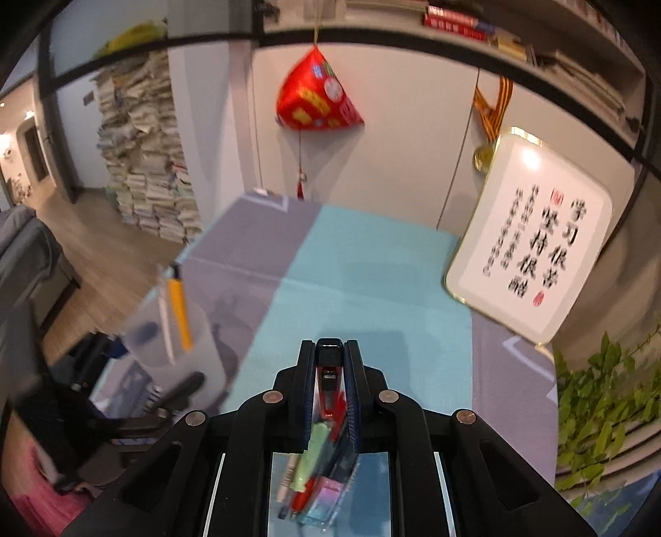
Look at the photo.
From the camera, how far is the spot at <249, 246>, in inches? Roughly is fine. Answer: I'd estimate 15 in.
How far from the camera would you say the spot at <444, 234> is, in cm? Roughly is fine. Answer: Roughly 41 cm from the viewpoint.
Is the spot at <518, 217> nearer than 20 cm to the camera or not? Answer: No
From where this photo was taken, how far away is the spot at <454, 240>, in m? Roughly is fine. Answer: Estimated at 0.40 m.
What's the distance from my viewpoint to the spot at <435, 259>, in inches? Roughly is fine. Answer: 14 in or so.
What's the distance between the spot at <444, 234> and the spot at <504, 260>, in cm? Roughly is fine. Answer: Approximately 15 cm.
